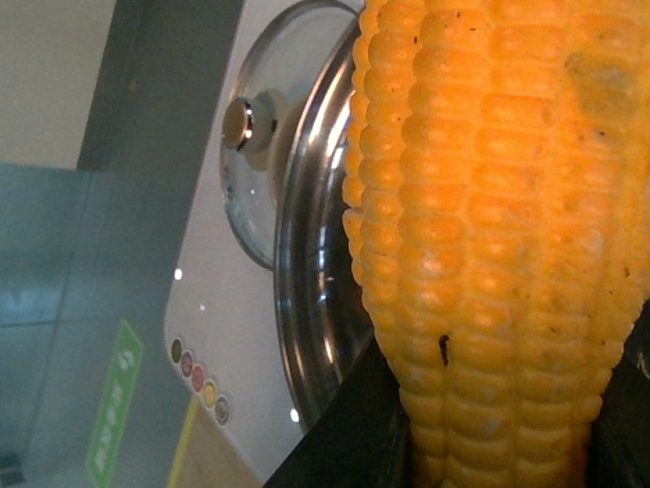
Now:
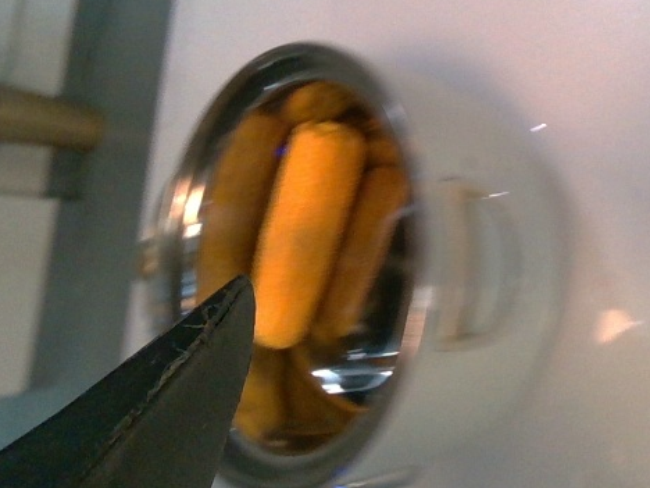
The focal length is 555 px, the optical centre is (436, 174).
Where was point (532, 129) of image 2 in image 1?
out of view
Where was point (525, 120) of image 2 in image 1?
out of view
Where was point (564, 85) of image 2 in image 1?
out of view
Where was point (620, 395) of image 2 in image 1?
out of view
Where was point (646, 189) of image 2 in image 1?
out of view
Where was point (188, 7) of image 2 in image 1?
out of view
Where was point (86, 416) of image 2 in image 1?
on the gripper
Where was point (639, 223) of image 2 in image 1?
out of view
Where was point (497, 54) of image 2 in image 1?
out of view
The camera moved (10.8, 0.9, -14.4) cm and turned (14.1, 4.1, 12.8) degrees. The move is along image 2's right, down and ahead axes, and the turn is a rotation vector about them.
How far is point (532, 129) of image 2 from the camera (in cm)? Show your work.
Match in image 1: out of view, so can't triangulate
Estimated depth ≈ 37.5 cm
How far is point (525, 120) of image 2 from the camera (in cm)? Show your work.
Match in image 1: out of view, so can't triangulate
Estimated depth ≈ 38.1 cm
